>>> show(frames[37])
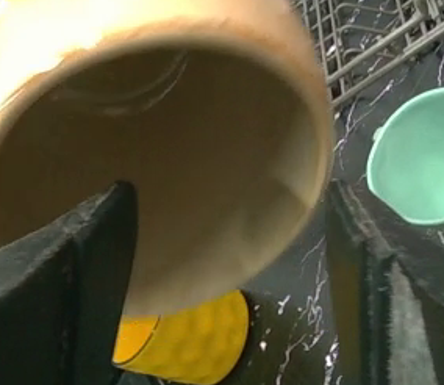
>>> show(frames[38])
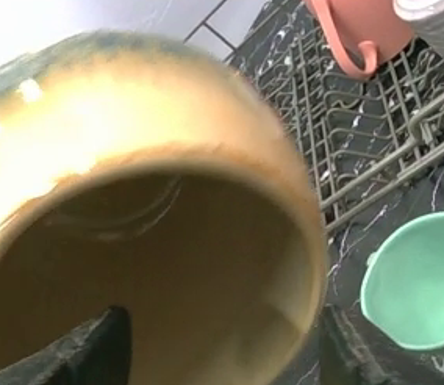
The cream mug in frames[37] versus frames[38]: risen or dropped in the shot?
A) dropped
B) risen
B) risen
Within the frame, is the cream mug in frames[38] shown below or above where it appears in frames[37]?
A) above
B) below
B) below
